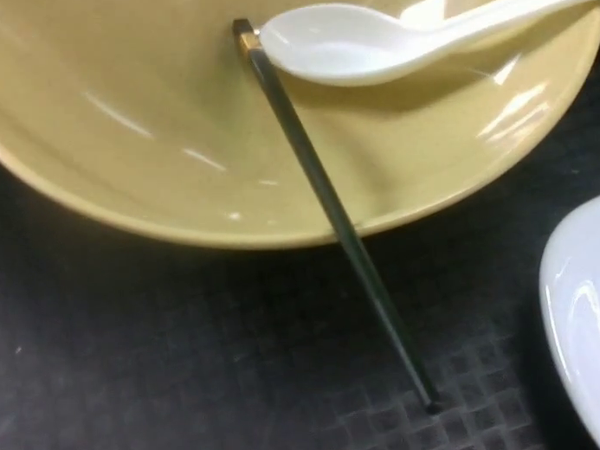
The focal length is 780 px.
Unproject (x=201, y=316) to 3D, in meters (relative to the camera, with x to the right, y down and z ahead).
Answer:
(-0.038, 0.035, 0.308)

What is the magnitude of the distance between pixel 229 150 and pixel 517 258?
0.398 feet

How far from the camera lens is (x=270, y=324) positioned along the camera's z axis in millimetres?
303

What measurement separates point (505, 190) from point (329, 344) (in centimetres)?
10.1

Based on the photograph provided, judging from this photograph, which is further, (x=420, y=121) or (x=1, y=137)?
(x=420, y=121)

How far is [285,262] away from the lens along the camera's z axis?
1.042 feet

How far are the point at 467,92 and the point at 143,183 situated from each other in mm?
119

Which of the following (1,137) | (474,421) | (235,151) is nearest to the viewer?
(1,137)

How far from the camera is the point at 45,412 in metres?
0.29

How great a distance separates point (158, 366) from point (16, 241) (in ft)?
0.28

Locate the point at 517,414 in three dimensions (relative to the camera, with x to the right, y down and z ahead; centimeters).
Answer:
(7.8, 6.8, 27.4)

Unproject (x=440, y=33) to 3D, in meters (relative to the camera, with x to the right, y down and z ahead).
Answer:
(0.051, -0.069, 0.282)

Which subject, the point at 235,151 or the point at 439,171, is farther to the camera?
the point at 235,151

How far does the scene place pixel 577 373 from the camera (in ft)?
0.83

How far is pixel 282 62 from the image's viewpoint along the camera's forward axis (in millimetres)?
307

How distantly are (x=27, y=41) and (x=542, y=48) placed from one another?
178 mm

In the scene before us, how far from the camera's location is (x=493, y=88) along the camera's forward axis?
0.27 m

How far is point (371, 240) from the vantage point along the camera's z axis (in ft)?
1.05

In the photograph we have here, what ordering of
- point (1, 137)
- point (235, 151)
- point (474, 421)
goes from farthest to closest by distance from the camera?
point (235, 151), point (474, 421), point (1, 137)

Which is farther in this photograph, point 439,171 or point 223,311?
point 223,311

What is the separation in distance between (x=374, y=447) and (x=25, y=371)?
133mm

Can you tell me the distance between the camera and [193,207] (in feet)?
0.88

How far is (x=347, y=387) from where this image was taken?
0.939 ft
